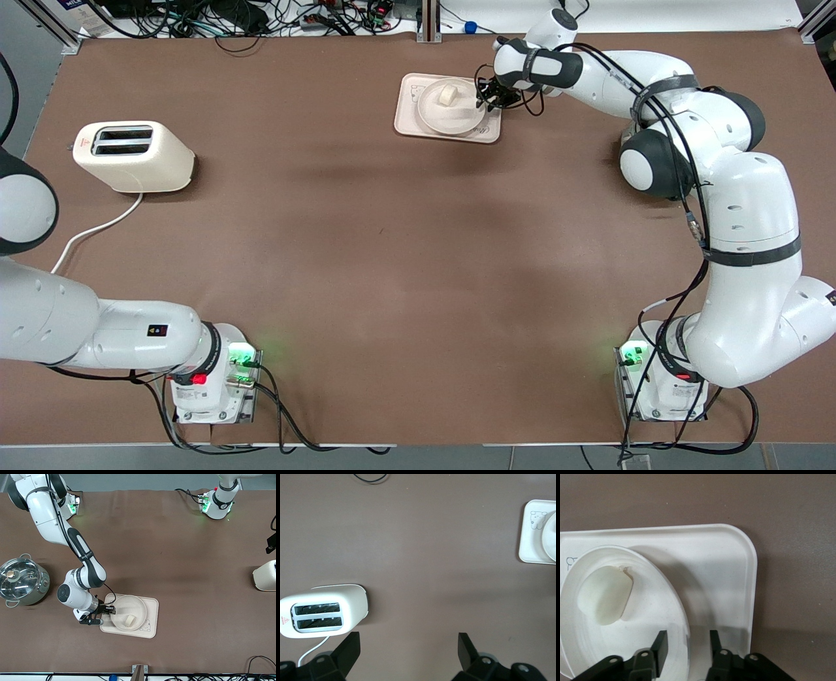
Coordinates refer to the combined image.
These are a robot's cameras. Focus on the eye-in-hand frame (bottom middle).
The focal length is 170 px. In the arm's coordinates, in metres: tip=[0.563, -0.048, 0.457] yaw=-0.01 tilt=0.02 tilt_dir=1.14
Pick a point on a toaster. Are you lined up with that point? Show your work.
Toaster: at (323, 613)
Spot straight below the gripper: (415, 588)
Gap right in the picture: about -0.279 m
Gap up in the picture: about -0.060 m
Picture right, in the arm's axes = (cos(yaw), sin(yaw)) = (cos(-0.01), sin(-0.01)) = (1.000, -0.010)
Picture up, in the arm's axes = (-sin(yaw), cos(yaw)) = (0.010, 1.000)
Move = gap right * picture right + gap up * picture up = -0.279 * (1.000, -0.010) + (-0.060) * (0.010, 1.000) = (-0.280, -0.057) m
Target = tip + move = (0.563, -0.048) + (-0.280, -0.057) = (0.283, -0.105) m
Length of the move = sqrt((-0.280)^2 + (-0.057)^2) = 0.286 m
Lined up (within 0.02 m)? 0.286 >= 0.02, so no
